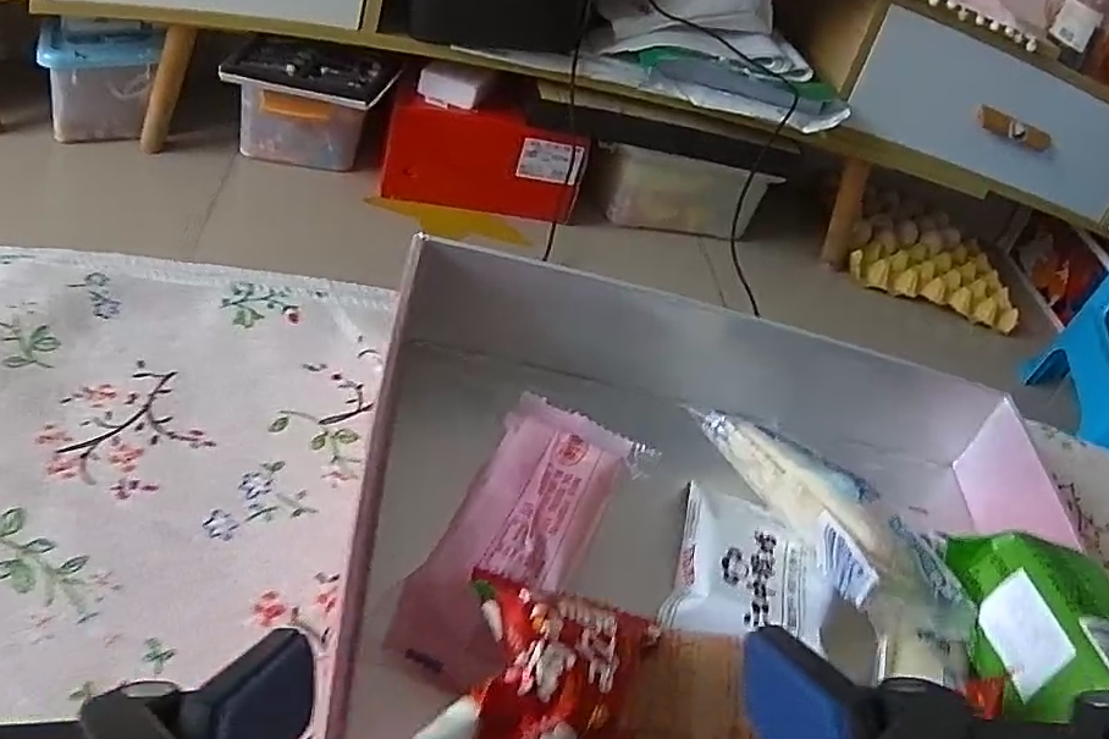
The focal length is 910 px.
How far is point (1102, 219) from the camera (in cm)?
106.8
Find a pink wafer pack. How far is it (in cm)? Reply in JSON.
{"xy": [524, 524], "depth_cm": 24.2}
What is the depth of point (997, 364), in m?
1.106
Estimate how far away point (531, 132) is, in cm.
96.7
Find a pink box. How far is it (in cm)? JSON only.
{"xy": [490, 325], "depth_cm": 32.1}
